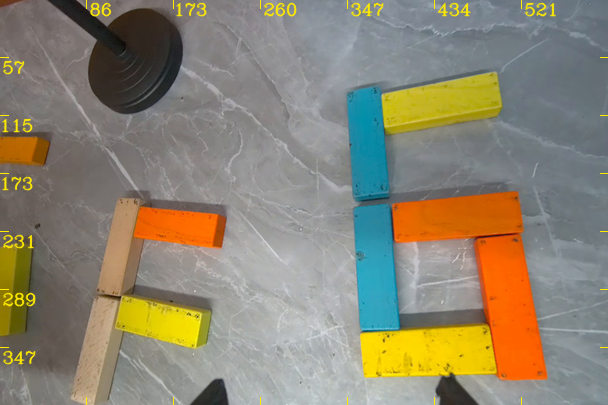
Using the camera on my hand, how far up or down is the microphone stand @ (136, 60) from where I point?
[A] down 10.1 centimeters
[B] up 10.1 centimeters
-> [B] up 10.1 centimeters
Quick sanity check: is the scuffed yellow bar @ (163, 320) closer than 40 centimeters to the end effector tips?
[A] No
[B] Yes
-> [B] Yes
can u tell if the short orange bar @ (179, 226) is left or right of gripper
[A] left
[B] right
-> [A] left
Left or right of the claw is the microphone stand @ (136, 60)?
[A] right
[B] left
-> [B] left
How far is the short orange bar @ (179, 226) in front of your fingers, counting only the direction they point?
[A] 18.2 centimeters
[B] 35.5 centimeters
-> [A] 18.2 centimeters
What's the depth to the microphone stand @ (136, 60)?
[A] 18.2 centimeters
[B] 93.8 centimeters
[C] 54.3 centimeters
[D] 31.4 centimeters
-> [D] 31.4 centimeters
